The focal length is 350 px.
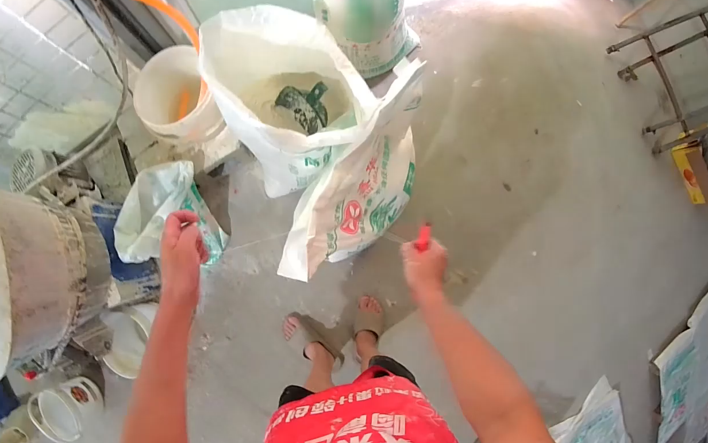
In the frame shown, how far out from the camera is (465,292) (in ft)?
4.44

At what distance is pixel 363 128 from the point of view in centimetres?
61.5

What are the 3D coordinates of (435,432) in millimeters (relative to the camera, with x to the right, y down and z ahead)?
(147, 366, 526)

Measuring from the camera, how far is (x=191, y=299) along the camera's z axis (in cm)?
39.5

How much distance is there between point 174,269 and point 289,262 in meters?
0.23

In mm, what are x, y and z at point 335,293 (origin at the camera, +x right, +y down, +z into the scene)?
(-72, 284, 1377)

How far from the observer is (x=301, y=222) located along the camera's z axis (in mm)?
591

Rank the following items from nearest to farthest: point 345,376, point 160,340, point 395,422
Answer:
1. point 160,340
2. point 395,422
3. point 345,376

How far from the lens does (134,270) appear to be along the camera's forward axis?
40.24 inches

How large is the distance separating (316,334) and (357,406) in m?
0.72

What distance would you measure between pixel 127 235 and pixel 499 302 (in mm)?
1404

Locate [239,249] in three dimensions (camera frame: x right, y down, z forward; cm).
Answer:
(-44.9, 10.9, 133.9)

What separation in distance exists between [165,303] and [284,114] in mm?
770

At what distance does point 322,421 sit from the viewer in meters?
0.60

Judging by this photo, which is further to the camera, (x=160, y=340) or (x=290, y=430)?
(x=290, y=430)

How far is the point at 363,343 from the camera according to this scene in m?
1.21

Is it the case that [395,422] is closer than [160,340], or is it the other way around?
[160,340]

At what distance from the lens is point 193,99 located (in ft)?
3.57

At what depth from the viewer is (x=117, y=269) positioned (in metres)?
0.97

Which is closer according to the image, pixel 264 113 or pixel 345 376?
pixel 264 113

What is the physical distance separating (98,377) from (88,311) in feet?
2.69

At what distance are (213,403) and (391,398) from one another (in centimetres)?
108.6

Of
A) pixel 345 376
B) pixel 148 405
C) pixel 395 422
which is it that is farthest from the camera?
pixel 345 376
